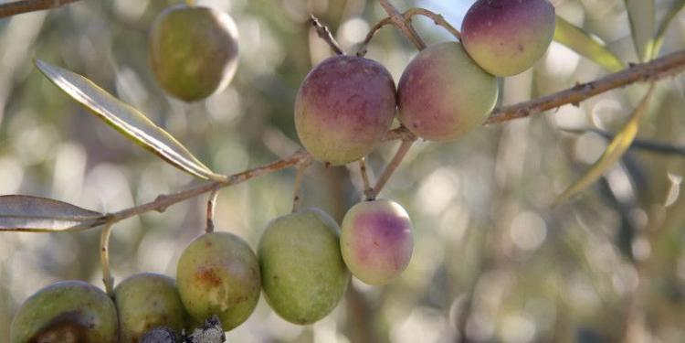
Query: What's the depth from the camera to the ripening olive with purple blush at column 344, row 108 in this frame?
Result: 266 millimeters
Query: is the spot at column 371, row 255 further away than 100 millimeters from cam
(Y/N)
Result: Y
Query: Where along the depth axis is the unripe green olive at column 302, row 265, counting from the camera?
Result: 285 millimeters
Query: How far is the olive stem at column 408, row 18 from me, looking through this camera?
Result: 275 millimeters
